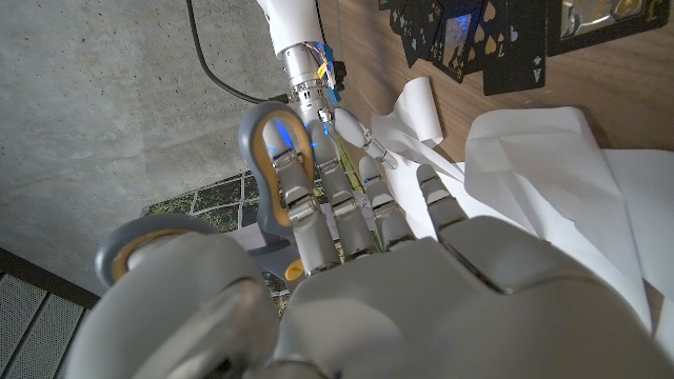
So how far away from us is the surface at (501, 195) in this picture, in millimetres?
about 196 millimetres
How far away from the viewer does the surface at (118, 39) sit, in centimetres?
about 70.9 centimetres
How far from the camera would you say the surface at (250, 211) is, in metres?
about 0.882 metres
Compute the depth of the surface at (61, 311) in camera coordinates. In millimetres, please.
about 1183 millimetres
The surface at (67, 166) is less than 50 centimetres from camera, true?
no
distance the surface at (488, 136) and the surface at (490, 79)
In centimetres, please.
about 7.8 centimetres
